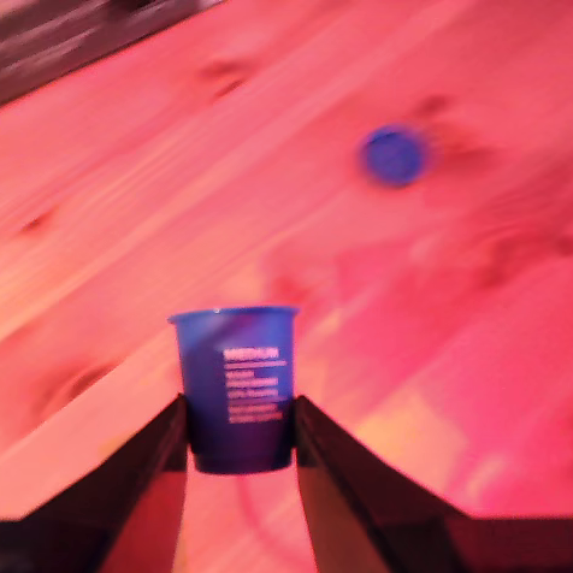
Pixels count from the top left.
How wide does the blue disc measure? Roughly is fine.
3 cm.

distance from camera to the blue disc? Roughly is fine.
31 cm.

